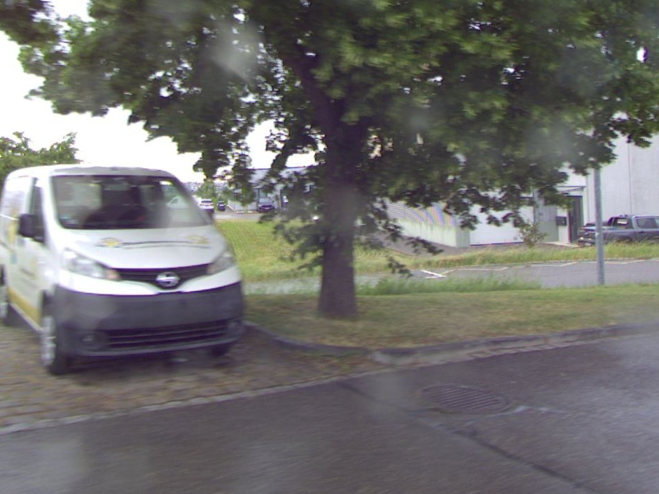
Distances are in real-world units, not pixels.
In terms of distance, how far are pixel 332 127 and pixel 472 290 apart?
4.46 metres

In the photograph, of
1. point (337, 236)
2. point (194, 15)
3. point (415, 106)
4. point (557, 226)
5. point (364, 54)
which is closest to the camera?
point (194, 15)

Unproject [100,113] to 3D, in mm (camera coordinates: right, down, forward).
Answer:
(-2195, -1231, 6346)

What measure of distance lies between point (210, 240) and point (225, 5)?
2.16 metres

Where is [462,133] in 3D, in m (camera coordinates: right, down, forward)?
(1.13, -0.95, 6.08)

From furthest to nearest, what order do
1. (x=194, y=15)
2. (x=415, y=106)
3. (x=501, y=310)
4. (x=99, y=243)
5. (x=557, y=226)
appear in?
(x=557, y=226)
(x=501, y=310)
(x=415, y=106)
(x=99, y=243)
(x=194, y=15)

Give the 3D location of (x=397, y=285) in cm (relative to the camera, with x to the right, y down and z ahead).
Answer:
(113, 64, 1218)

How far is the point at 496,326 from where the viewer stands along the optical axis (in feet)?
25.2

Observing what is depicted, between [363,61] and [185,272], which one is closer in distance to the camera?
[363,61]

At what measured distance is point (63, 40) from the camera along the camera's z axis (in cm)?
905

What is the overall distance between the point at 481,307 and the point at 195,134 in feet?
15.6

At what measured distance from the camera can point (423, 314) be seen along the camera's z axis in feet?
27.5

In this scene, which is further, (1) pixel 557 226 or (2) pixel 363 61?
(1) pixel 557 226

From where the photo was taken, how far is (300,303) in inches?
347

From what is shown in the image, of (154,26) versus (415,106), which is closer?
(154,26)

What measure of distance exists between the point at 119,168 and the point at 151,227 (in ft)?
3.74

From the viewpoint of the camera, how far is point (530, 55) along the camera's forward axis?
694 centimetres

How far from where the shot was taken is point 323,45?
5.21 m

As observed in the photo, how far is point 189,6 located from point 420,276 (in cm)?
872

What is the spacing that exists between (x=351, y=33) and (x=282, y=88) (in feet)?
18.7

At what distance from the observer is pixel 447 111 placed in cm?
602

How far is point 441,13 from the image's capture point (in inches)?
200

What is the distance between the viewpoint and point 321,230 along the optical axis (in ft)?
27.1
